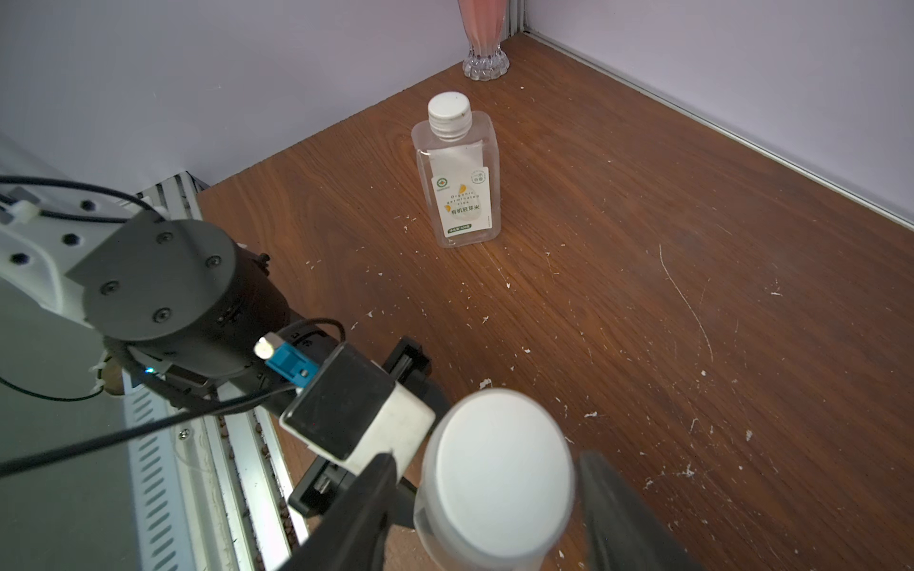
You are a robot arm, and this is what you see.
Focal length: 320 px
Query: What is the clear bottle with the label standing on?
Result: The brown wooden table
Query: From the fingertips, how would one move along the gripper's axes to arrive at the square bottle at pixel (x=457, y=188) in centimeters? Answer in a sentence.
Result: Shift 1.9 centimetres to the left, 2.5 centimetres up and 28.4 centimetres forward.
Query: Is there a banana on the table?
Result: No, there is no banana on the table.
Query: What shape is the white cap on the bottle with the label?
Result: Round
